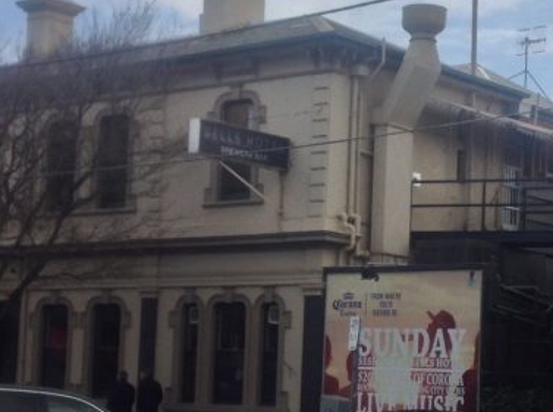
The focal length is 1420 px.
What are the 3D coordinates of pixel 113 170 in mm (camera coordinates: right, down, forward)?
(-3299, -709, 29037)

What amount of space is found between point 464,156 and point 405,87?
358cm

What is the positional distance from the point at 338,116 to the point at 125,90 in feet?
14.2

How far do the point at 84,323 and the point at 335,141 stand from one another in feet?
24.7

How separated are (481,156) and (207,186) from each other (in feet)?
19.8

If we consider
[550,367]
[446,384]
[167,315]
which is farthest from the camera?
[167,315]

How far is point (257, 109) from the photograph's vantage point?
2773cm

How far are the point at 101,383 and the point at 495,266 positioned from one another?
30.0ft

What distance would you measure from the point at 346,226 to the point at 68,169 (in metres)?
5.82

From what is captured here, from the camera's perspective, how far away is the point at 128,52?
27.9 metres

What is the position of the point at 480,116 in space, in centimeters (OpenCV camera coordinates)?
(396, -174, 2771)

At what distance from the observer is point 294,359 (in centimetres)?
2671

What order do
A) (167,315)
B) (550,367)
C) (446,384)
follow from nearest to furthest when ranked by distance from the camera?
(446,384) < (550,367) < (167,315)

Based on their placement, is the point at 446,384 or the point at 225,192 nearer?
the point at 446,384

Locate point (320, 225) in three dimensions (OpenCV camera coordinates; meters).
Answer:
(0.82, 0.35, 26.41)

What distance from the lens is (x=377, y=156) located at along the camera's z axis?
27.3 m

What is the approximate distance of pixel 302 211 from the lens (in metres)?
26.8

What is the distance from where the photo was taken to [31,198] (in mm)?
27964

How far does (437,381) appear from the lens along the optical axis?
816 inches

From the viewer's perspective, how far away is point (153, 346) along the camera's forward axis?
29.2 m

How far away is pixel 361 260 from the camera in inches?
1065

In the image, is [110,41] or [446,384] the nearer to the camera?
[446,384]
